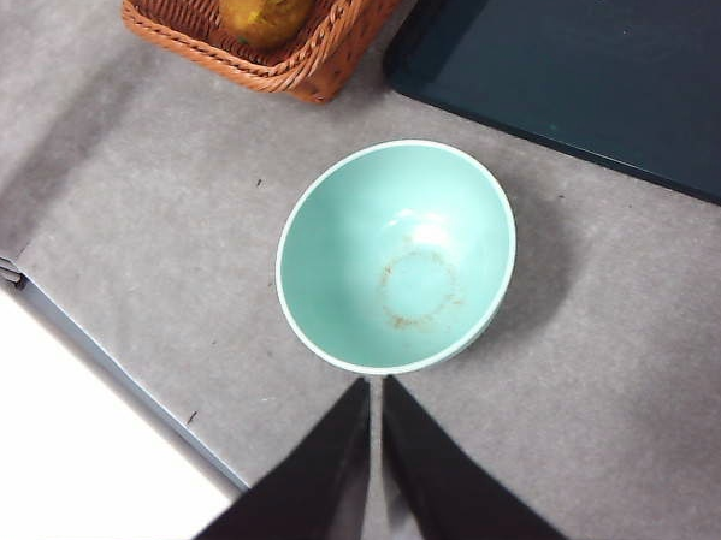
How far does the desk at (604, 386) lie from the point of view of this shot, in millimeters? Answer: It's roughly 256 millimeters from the lens.
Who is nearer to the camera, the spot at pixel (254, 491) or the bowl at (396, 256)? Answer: The spot at pixel (254, 491), I think.
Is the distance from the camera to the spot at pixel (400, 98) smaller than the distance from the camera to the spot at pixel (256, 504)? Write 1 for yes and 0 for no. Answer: 0
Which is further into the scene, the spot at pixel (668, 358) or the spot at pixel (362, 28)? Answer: My answer is the spot at pixel (362, 28).
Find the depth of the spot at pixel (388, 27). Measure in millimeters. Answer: 380 millimeters.
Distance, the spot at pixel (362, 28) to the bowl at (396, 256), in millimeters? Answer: Straight line: 152 millimeters.
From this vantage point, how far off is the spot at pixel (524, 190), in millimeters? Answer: Somewhere near 303 millimeters.
